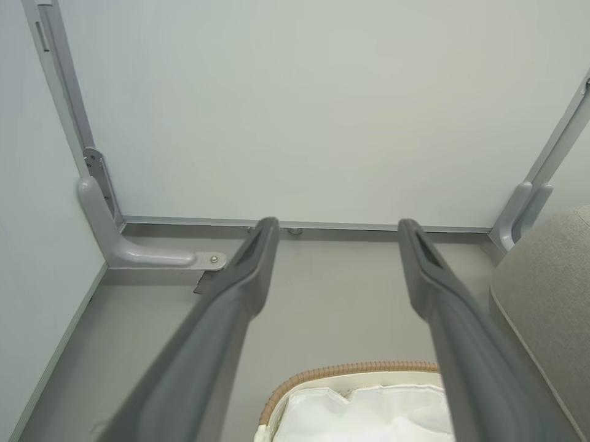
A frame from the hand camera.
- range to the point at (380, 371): 405 mm
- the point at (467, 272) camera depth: 753 mm
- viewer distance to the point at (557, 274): 418 mm
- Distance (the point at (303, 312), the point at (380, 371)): 250 mm
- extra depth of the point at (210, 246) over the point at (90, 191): 263 mm
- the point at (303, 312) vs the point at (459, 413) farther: the point at (303, 312)
